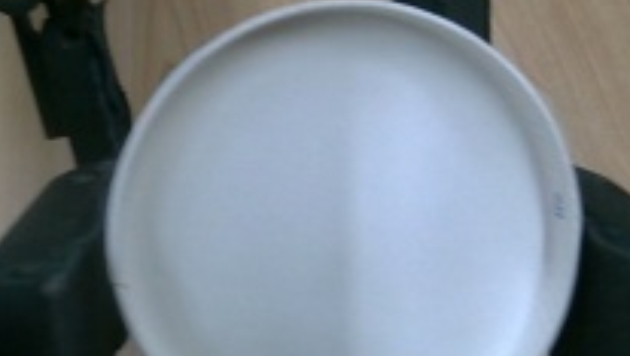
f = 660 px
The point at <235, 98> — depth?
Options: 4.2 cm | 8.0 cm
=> 8.0 cm
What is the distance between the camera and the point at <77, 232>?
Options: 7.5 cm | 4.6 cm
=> 7.5 cm
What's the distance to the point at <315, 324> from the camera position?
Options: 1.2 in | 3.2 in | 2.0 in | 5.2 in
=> 3.2 in
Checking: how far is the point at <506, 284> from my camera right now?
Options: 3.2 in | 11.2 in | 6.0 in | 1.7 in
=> 3.2 in
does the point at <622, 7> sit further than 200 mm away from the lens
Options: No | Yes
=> Yes
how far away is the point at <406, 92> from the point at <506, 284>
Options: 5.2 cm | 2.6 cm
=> 2.6 cm
